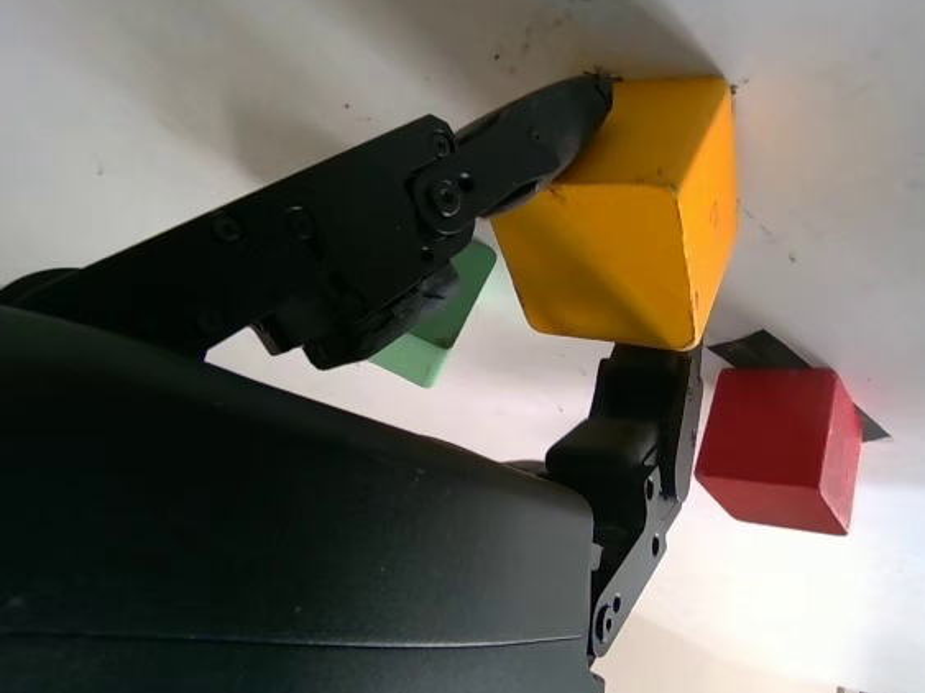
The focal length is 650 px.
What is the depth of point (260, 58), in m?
0.206
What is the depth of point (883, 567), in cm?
39.6
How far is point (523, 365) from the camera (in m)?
0.324
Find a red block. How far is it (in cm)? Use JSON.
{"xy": [779, 455], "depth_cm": 23.1}
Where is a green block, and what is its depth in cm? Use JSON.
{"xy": [418, 353], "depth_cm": 23.9}
